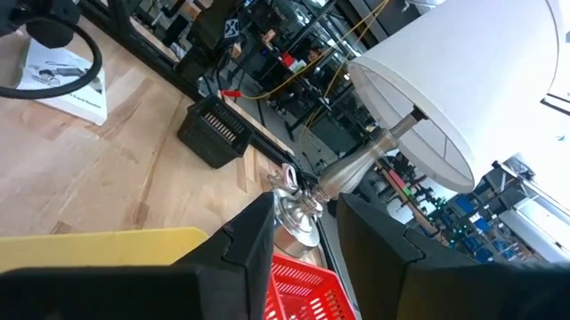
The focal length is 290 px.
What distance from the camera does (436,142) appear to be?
0.462 metres

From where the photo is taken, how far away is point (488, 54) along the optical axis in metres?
0.348

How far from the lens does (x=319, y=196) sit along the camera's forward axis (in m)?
0.494

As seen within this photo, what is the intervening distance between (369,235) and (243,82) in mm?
4017

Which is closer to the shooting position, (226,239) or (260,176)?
(226,239)

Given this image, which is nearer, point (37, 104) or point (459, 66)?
point (37, 104)

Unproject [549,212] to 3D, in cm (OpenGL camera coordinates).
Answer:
(331.1, -66.4, -356.9)

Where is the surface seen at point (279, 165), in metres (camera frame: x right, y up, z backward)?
(-0.012, -0.018, -0.744)

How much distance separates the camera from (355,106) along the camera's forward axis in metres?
4.234

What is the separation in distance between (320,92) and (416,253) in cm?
417.6

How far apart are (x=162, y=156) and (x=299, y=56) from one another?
149.75 inches

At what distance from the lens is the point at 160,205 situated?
0.339 meters

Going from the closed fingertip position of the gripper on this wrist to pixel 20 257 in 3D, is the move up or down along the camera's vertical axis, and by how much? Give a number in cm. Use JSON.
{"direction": "down", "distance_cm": 3.4}

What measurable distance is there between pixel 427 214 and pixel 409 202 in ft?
1.136

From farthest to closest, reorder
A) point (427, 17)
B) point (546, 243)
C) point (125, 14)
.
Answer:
point (546, 243) > point (125, 14) > point (427, 17)

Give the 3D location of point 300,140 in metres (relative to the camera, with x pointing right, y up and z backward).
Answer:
(0.241, 0.275, -4.230)

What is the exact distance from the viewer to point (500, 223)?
3.645 meters

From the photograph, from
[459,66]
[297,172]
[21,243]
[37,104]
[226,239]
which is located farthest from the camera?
[297,172]

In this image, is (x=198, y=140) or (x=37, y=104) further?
(x=198, y=140)

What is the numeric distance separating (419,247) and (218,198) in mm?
396

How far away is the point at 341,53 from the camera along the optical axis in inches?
155.88

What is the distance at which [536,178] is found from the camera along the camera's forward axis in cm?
367.7

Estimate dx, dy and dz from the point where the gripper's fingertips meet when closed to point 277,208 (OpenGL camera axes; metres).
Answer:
(-0.022, -0.065, -0.381)

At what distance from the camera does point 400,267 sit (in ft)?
0.208

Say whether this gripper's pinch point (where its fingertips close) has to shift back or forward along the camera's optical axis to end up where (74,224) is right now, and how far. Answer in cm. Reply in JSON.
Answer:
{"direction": "forward", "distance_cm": 13.6}

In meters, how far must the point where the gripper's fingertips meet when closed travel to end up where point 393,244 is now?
0.044

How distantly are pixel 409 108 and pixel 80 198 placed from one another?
1.475 ft
